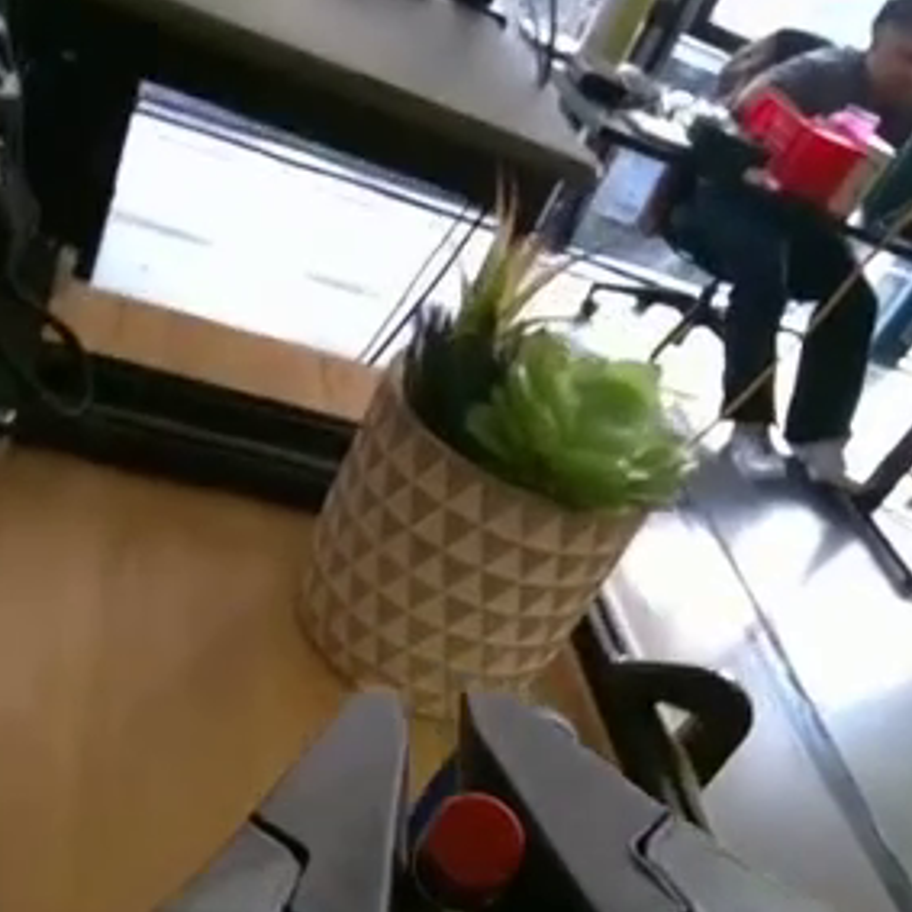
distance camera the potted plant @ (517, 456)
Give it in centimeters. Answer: 40.1
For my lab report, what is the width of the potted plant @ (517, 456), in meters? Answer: 0.119
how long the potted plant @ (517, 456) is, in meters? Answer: 0.167
